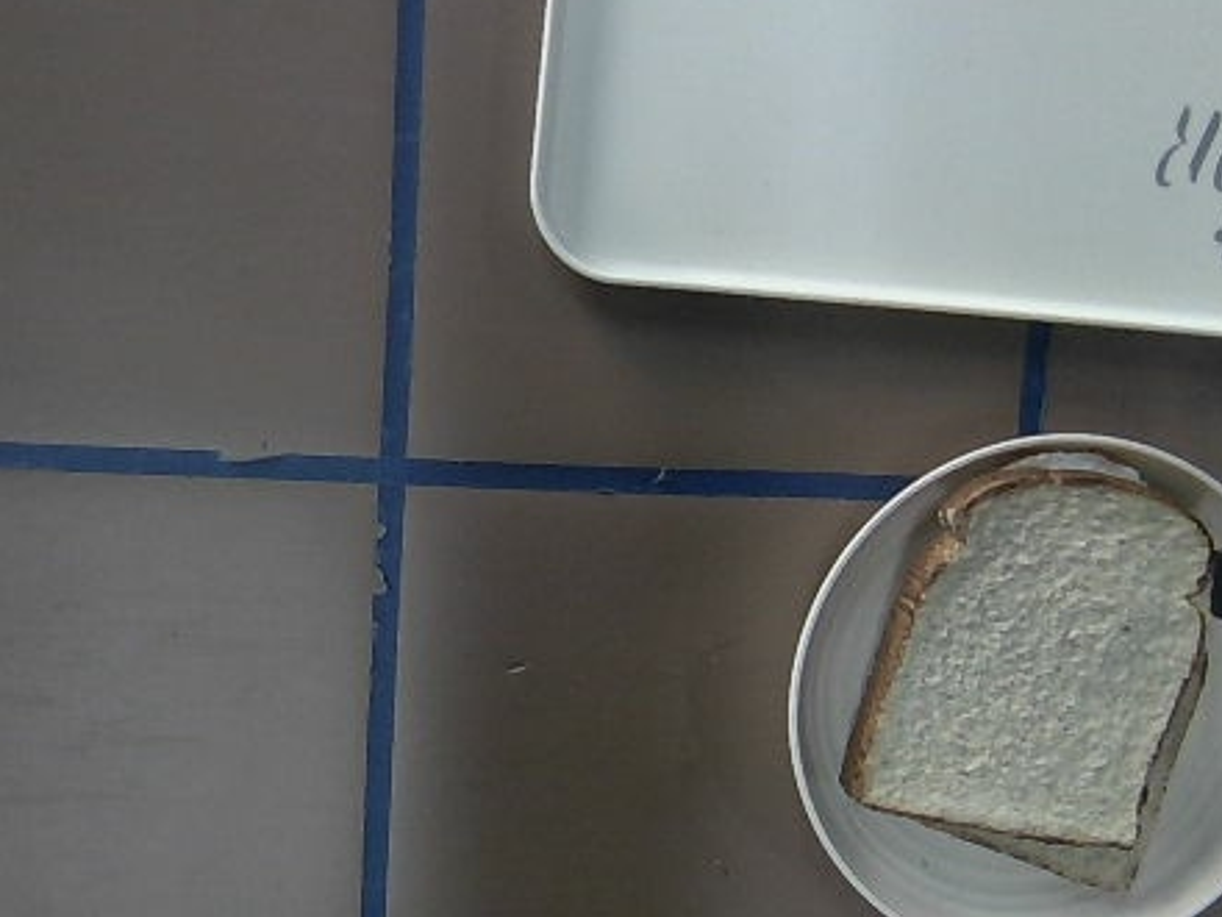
Does a 0.2 m opening suffice to grasp the bread across its width? Write 1 for yes and 0 for no.

1

Please compute the straight-line distance between the bread at pixel 1031,687 and the tray at pixel 1056,106. Use meters. A rough figure will do. Digits only.

0.21

What's the camera depth reading for the bread? Use meters. A rough figure will do. Digits only.

0.46

